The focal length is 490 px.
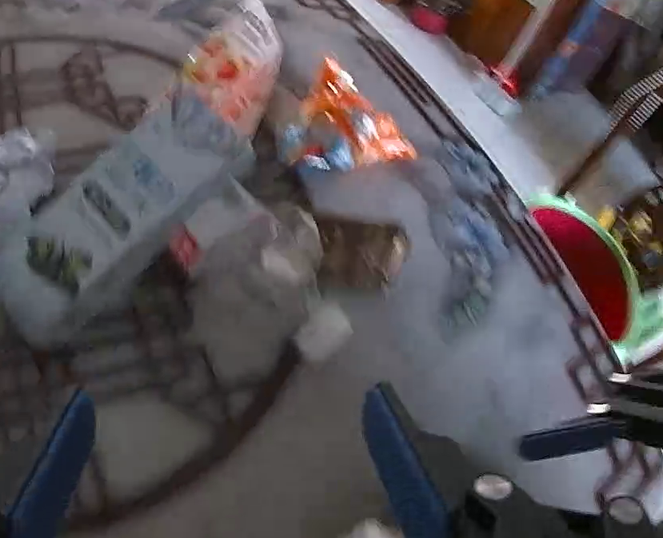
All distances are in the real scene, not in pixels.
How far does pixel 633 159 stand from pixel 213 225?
3219 mm

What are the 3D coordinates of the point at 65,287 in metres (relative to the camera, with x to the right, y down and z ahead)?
(-0.126, 0.009, 0.211)

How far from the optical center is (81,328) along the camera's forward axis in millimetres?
251

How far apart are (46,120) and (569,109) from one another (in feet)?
9.752

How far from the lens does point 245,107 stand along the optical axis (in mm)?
354

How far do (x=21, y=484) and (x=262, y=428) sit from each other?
0.653 feet

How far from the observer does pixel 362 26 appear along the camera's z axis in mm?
572

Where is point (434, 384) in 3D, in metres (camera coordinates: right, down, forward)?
(0.071, 0.076, 0.319)

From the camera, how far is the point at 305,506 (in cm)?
24.7

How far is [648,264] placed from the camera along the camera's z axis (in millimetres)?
708

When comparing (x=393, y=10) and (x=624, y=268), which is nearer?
(x=624, y=268)

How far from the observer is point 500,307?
0.382 m

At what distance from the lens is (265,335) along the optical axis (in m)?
0.294

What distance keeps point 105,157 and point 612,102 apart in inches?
147.85

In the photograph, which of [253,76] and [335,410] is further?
[253,76]

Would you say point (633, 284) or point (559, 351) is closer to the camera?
point (559, 351)

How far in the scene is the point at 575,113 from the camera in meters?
2.618

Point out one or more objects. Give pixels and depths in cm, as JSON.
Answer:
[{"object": "crumpled white plastic bag", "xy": [7, 166], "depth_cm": 23.8}, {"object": "long pale-blue printed cardboard box", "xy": [140, 195], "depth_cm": 22.3}]
